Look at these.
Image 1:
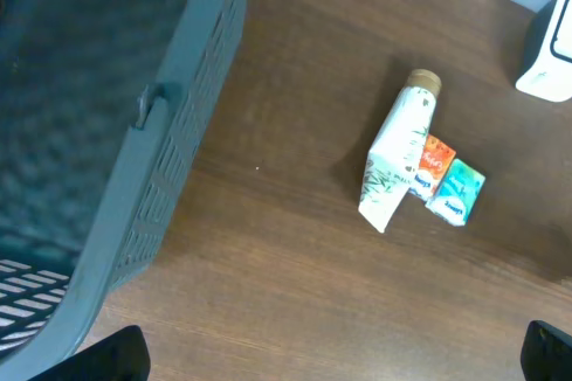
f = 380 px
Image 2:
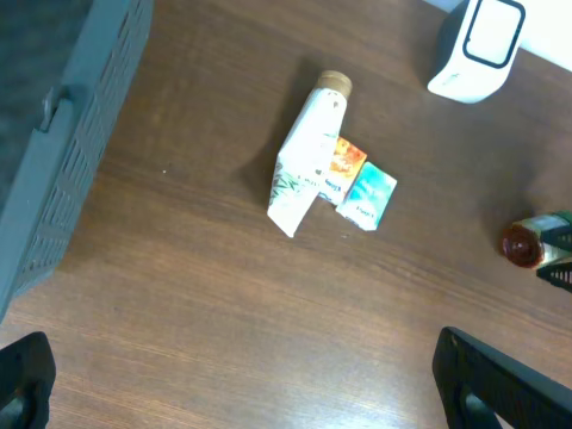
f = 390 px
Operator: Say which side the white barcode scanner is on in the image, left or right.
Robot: right
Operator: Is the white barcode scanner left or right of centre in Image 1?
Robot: right
